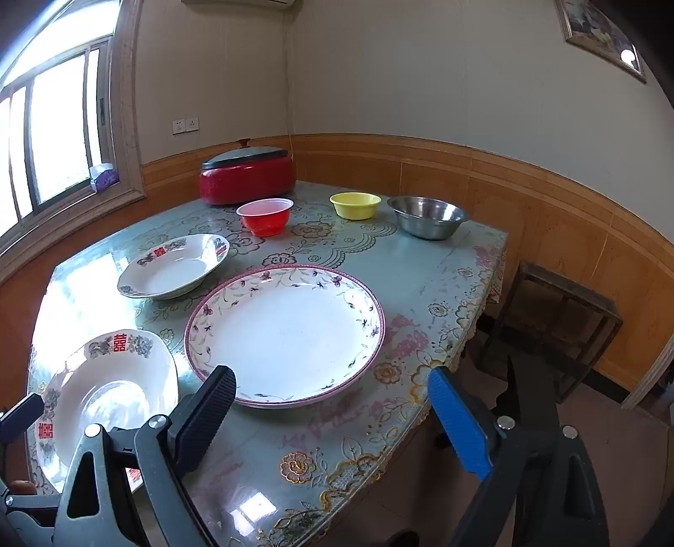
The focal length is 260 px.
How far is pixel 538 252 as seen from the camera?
987 millimetres

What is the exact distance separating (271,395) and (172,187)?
4.946 ft

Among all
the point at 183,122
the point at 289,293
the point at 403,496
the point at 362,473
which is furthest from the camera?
the point at 183,122

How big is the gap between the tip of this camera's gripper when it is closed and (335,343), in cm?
13.3

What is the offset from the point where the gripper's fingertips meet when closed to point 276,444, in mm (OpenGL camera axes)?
(-45, -84, -50)

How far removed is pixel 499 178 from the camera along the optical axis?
97.8 cm

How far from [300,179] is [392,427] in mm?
1958

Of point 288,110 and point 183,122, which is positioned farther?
point 288,110

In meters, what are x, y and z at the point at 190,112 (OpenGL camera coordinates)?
(-0.827, 1.065, -1.072)

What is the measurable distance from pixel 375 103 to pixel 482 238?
1212 millimetres

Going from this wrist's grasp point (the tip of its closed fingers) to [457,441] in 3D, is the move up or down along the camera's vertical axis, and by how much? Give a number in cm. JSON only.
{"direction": "down", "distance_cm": 1.9}

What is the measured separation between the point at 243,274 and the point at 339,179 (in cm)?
152.0

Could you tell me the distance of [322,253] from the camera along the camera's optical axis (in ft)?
1.431

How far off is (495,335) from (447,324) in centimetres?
111.0

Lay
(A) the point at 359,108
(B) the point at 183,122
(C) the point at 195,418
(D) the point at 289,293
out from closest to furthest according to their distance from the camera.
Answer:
(C) the point at 195,418 → (D) the point at 289,293 → (B) the point at 183,122 → (A) the point at 359,108

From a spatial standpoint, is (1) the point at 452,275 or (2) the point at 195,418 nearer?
(2) the point at 195,418

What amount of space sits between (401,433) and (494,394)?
3.867ft

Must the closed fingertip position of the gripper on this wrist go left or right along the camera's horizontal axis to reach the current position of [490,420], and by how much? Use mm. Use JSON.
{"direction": "right", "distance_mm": 54}

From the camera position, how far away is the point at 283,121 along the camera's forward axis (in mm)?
1585

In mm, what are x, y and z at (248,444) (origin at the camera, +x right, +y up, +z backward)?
(-67, -122, -176)

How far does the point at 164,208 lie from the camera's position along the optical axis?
4.001 feet

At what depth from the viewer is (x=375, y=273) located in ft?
1.256

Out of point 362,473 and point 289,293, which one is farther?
point 289,293

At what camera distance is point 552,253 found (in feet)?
3.045

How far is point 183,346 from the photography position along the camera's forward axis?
261 millimetres

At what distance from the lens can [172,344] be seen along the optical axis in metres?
0.264

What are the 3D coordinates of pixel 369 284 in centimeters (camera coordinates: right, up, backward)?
(5.3, 1.3, -36.0)
